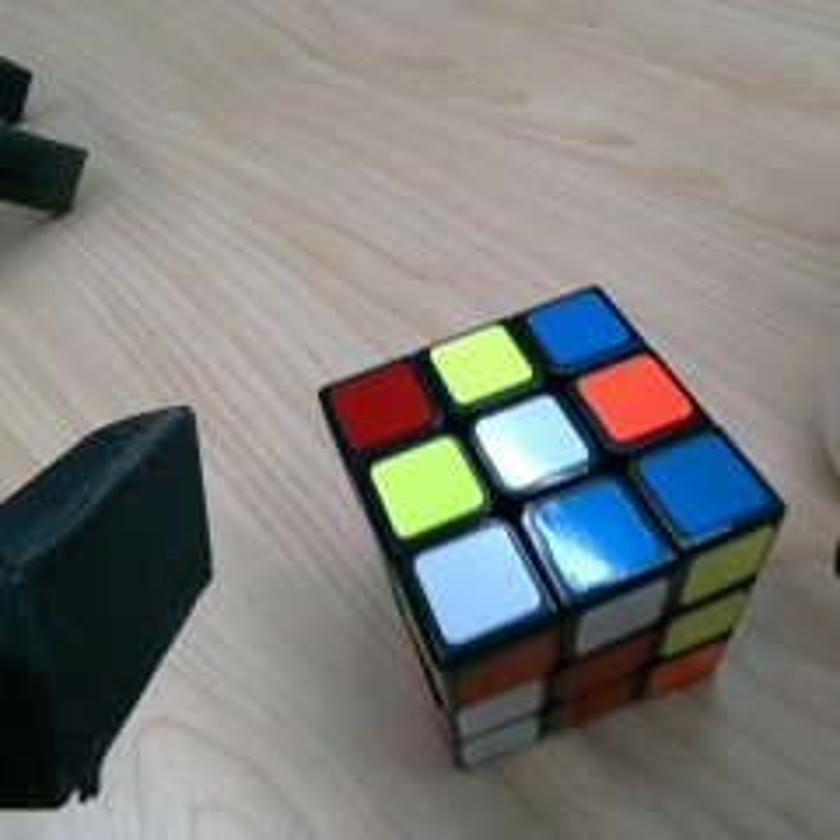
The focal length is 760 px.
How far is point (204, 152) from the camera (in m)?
0.289
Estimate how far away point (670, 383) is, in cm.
12.5
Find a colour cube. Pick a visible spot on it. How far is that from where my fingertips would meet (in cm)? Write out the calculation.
Where the fingertips would meet: at (520, 464), depth ≈ 11.2 cm
Colour cube: at (572, 509), depth ≈ 11.3 cm
Ahead = object depth − fingertip depth = 11.3 − 11.2 = 0.1 cm
Right of the fingertips ≈ 0.8 cm
Down from the fingertips ≈ 0.7 cm
Total distance = √(ahead² + right² + down²) = √(0.1² + 0.8² + 0.7²) = 1.1 cm
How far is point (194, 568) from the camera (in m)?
0.090
